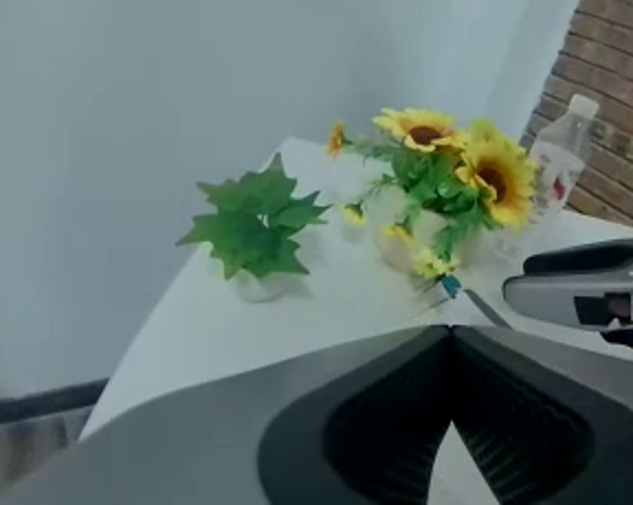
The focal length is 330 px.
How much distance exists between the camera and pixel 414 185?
0.294 m

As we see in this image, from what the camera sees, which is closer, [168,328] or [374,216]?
[168,328]

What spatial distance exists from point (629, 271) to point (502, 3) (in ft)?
2.269

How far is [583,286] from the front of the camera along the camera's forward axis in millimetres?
161

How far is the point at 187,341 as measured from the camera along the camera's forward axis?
0.888ft

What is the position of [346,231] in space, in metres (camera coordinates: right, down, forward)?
(0.033, -0.023, 0.389)

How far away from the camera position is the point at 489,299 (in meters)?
0.329

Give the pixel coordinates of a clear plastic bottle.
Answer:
(565, 146)

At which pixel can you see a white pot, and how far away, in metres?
(262,288), 0.285 metres

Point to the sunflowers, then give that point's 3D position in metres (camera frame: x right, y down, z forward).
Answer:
(462, 174), at (0.120, -0.063, 0.255)

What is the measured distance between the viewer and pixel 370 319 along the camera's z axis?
0.304m

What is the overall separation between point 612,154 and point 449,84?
444 millimetres

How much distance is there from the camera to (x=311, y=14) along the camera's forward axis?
1.621ft

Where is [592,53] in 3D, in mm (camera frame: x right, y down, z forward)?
(620, -455, 491)

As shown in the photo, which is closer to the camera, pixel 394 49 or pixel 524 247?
pixel 524 247

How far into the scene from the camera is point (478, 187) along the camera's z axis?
0.251m

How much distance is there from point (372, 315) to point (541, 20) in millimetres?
738

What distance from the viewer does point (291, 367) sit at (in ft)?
0.308

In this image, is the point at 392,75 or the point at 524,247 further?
the point at 392,75

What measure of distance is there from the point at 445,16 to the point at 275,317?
0.697 meters
